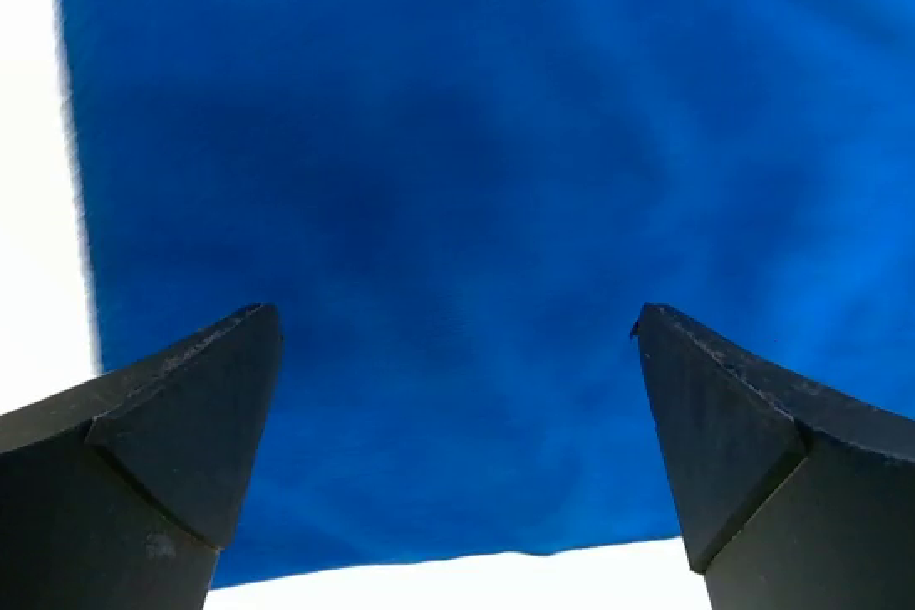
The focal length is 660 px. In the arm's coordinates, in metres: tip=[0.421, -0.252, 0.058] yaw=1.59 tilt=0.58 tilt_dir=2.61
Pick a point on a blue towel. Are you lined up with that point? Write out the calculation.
Blue towel: at (463, 96)
Going straight down, the gripper lands at: (418, 252)
Error right in the picture ~ 0.014 m
Error up in the picture ~ 0.042 m
Picture right, in the arm's axes = (cos(yaw), sin(yaw)) = (cos(1.59), sin(1.59)) = (-0.019, 1.000)
Picture up, in the arm's axes = (-sin(yaw), cos(yaw)) = (-1.000, -0.019)
Move = error right * picture right + error up * picture up = 0.014 * (-0.019, 1.000) + 0.042 * (-1.000, -0.019) = (-0.042, 0.013) m
Target = tip + move = (0.421, -0.252) + (-0.042, 0.013) = (0.379, -0.239) m
Distance to move = sqrt((-0.042)**2 + 0.013**2) = 0.044 m
Lined up (within 0.02 m)? 0.044 >= 0.02, so no
